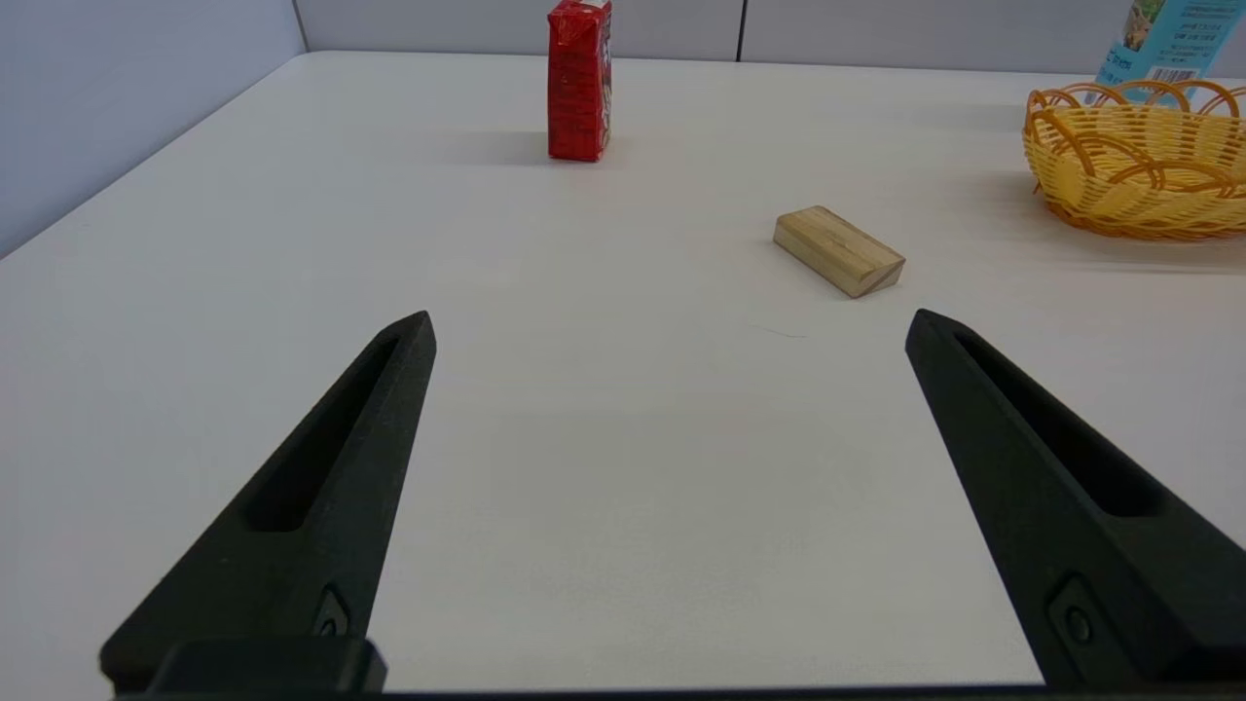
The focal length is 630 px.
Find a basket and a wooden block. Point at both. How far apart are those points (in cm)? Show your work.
Basket: pixel (1153, 168), depth ≈ 33.2 cm
Wooden block: pixel (828, 244), depth ≈ 31.0 cm
Difference across the image ≈ 18.6 cm
Depth difference = 33.2 - 31.0 = 2.2 cm
Straight-line distance = √(difference across the image² + depth difference²) = √(18.6² + 2.2²) = 18.7 cm
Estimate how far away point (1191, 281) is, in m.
0.321
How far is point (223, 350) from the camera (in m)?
0.261
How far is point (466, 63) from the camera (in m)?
0.571
